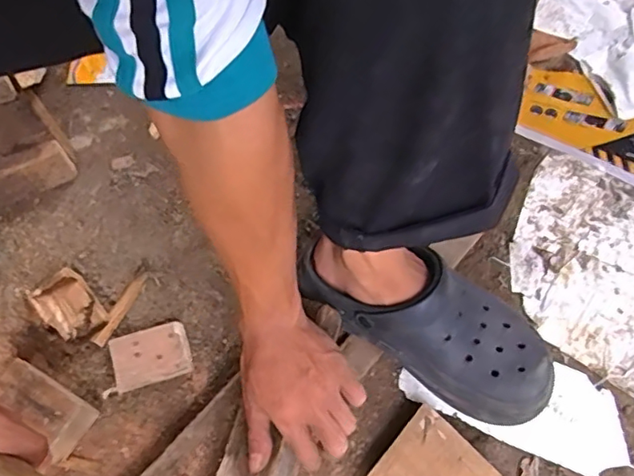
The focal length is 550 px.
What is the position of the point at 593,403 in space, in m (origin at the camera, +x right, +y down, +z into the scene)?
(0.296, 0.177, 0.584)

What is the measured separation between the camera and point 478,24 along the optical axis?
0.279m

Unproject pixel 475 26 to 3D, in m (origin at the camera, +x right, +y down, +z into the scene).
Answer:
(0.081, -0.108, 0.280)

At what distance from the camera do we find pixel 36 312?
0.594 metres

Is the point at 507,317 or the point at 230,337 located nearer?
the point at 507,317

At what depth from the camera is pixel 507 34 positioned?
0.284 meters

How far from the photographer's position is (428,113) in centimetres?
32.8

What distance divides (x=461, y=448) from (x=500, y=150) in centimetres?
34.2

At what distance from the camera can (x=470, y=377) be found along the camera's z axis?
1.645ft

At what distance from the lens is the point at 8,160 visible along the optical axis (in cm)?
62.1

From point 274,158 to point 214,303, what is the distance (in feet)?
1.212

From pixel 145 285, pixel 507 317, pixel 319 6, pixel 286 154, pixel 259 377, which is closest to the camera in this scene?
pixel 319 6

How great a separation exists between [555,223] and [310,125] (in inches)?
16.69

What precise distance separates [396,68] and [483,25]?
48mm

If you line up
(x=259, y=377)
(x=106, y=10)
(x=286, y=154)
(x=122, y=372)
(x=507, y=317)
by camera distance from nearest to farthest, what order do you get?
(x=106, y=10), (x=286, y=154), (x=259, y=377), (x=507, y=317), (x=122, y=372)

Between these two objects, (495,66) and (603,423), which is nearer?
(495,66)

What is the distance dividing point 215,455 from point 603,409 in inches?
16.04

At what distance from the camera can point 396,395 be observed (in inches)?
24.32

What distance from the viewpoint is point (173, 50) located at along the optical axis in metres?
0.242

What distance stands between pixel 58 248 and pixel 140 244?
97mm

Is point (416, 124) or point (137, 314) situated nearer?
point (416, 124)

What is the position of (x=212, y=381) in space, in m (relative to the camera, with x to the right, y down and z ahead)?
(-0.116, 0.159, 0.608)

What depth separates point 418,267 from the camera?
1.694 feet
